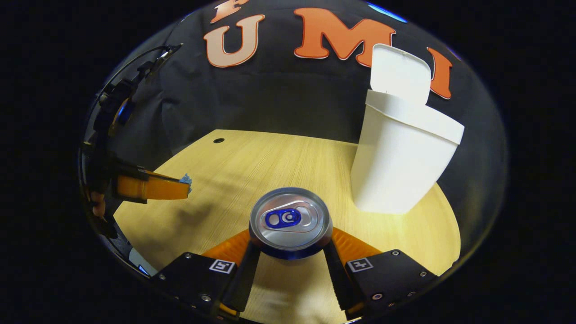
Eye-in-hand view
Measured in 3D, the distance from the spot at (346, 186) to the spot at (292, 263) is 25.9 cm.
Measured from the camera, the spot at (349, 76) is 36.2 cm away.
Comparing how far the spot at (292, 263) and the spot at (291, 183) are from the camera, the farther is the spot at (291, 183).
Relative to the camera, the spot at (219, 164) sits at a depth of 45.2 cm.
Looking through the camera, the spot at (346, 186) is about 36.4 cm away.
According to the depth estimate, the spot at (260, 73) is 42.4 cm from the camera.
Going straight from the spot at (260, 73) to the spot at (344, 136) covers 44.9 cm.
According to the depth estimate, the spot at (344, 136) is 57.2 cm from the camera.
